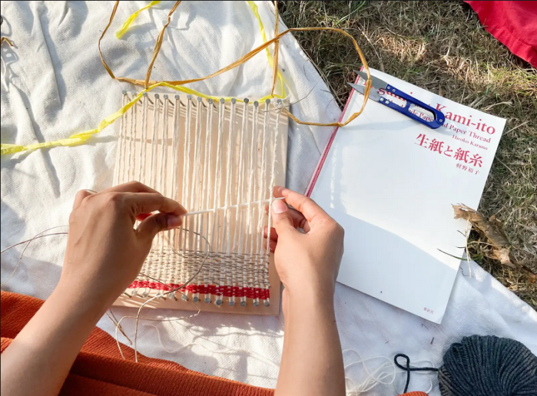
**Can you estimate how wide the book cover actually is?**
0.200 meters.

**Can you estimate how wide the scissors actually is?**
0.024 meters.

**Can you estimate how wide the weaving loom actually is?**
0.192 meters.

